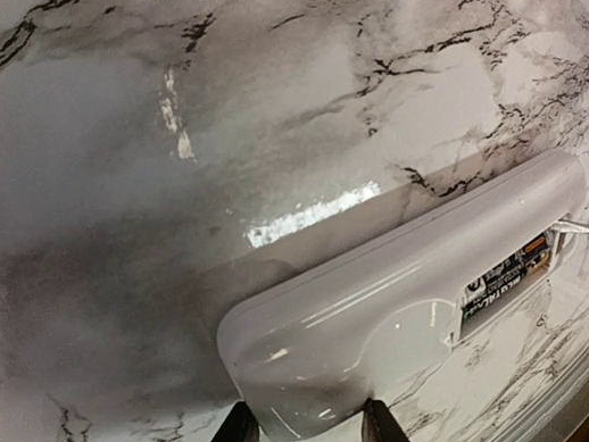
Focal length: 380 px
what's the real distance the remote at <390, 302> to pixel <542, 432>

0.460 m

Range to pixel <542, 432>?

0.352 m

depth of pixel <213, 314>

0.086 m

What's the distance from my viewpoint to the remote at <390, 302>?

0.081 m

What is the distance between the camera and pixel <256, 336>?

0.075 m

